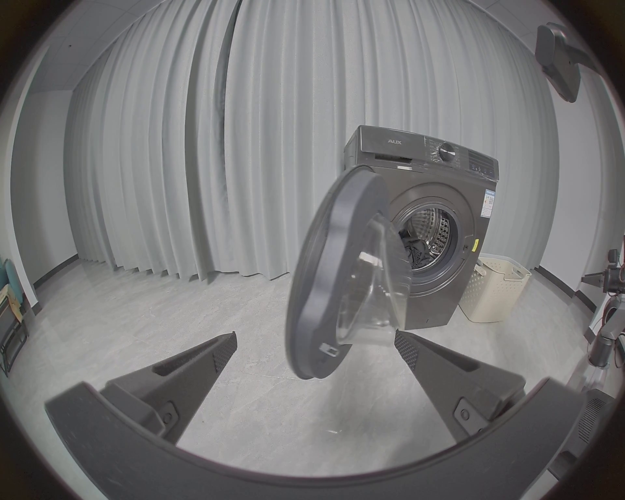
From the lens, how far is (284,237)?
1.105m

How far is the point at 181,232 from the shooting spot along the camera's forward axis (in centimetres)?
90.0

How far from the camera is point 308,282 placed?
7.37 inches

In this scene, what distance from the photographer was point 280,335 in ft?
2.428

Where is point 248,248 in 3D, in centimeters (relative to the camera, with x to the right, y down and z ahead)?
(-43.1, -0.4, 111.9)

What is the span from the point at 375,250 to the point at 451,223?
54.1 centimetres

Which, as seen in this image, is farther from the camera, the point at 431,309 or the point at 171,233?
the point at 171,233

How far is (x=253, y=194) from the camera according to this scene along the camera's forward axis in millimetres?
978

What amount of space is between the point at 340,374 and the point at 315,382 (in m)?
0.104

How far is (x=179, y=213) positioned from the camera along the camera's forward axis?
84.7 centimetres

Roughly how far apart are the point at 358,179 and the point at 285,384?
2.273 feet

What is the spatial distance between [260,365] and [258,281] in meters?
0.632

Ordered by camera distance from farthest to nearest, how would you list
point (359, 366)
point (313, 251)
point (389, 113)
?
point (389, 113) > point (359, 366) > point (313, 251)

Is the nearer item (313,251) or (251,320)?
(313,251)

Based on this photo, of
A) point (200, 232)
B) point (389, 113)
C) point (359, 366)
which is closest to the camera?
point (359, 366)

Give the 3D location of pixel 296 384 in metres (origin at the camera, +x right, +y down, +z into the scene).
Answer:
(-0.057, 0.504, 0.523)

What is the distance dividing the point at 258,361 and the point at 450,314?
0.941 m

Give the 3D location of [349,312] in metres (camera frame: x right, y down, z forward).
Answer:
(0.054, 0.091, 0.231)

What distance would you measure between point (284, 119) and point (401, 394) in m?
1.408

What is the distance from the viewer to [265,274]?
117.1 cm

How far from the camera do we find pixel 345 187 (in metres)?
0.211

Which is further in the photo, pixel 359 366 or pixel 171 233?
pixel 171 233

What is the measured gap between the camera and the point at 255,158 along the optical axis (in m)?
0.880
